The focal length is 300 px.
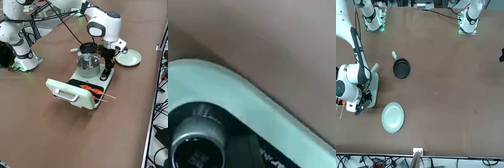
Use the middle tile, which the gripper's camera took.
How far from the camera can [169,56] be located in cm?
21.7

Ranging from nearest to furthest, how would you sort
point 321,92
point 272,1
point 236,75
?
1. point 236,75
2. point 272,1
3. point 321,92

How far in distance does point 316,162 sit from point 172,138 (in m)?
0.086

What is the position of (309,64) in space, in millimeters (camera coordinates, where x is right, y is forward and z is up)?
(42, 227, 15)

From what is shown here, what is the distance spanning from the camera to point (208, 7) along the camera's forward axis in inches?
8.23

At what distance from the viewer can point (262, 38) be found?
0.717ft

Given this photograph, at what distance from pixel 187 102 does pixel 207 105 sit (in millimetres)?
12

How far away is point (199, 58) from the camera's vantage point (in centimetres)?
21.9

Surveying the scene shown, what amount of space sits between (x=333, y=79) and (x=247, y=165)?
130 mm

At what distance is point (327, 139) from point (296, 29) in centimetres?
9.0

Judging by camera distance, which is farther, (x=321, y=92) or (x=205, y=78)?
(x=321, y=92)

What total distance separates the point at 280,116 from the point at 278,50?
0.202 feet

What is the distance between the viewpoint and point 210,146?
0.515 feet

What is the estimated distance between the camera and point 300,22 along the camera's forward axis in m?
0.217

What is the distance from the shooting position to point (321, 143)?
19.1 centimetres

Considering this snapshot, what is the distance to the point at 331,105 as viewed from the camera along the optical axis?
0.778 feet

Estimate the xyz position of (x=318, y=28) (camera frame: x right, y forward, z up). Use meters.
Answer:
(0.048, 0.219, 0.041)

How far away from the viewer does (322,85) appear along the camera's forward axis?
232 millimetres

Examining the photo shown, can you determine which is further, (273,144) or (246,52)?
(246,52)

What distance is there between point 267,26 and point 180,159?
112 millimetres

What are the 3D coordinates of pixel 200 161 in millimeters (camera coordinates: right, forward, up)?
(-27, 159, -41)

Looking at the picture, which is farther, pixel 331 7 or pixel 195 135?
pixel 331 7

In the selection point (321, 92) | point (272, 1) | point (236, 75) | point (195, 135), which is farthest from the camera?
point (321, 92)
